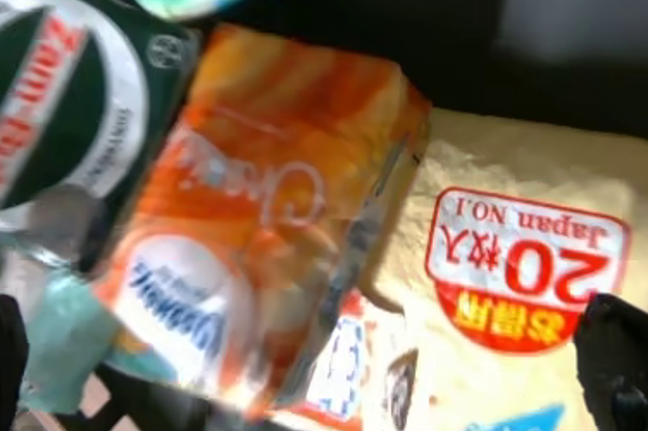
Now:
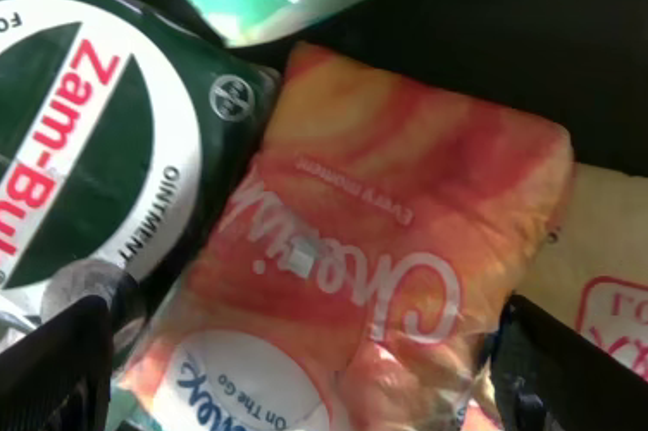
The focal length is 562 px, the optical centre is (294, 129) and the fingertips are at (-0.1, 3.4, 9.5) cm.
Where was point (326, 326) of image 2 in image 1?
[231, 220]
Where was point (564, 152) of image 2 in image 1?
[397, 81]
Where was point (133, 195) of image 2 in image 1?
[93, 133]
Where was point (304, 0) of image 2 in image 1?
out of view
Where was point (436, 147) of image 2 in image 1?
[309, 86]
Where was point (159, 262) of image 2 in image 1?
[115, 184]
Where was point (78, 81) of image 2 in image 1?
[49, 50]
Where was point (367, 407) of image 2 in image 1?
[261, 273]
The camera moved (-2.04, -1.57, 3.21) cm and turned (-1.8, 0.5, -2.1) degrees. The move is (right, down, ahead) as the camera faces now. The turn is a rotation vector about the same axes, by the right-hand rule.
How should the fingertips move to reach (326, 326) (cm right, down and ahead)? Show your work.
In image 1: (231, 220)
Lens distortion: small
Corrected for the turn = (231, 220) rotated by (1.8, -0.5, 2.1) degrees = (223, 200)
Parallax in y = 200 − 326 = -126 px
Pixels from centre = 200 − 129 = 71 px
Depth = (focal length × move down − pixels from centre × move ahead) ÷ parallax = (562 × (-1.57) − 71 × 3.21) ÷ (-126) = (-882.34 − 227.91) ÷ (-126) = -1110.25 ÷ (-126) = 8.8 cm
Right of the camera = (x − centre x) × depth ÷ focal length = (326 − 294) × 8.8 ÷ 562 = 0.5 cm
Down from the camera = (y − centre y) × depth ÷ focal length = (326 − 129) × 8.8 ÷ 562 = 3.1 cm
Offset = (right, down, depth) − fingertips = (0.5, 3.1, 8.8) − (-0.1, 3.4, 9.5) = (0.6, -0.3, -0.7) cm
Between the fingers? yes
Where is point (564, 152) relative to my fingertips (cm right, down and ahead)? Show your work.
In image 1: (397, 81)
Lens distortion: small
Corrected for the turn = (397, 81) rotated by (1.8, -0.5, 2.1) degrees = (394, 67)
Parallax in x = 394 − 564 = -170 px
Pixels from centre = 394 − 294 = 100 px
Depth = (focal length × move right − pixels from centre × move ahead) ÷ parallax = (562 × (-2.04) − 100 × 3.21) ÷ (-170) = (-1146.48 − 321) ÷ (-170) = -1467.48 ÷ (-170) = 8.6 cm
Right of the camera = (x − centre x) × depth ÷ focal length = (564 − 294) × 8.6 ÷ 562 = 4.1 cm
Down from the camera = (y − centre y) × depth ÷ focal length = (152 − 129) × 8.6 ÷ 562 = 0.4 cm
Offset = (right, down, depth) − fingertips = (4.1, 0.4, 8.6) − (-0.1, 3.4, 9.5) = (4.2, -3.0, -0.9) cm
Between the fingers? no
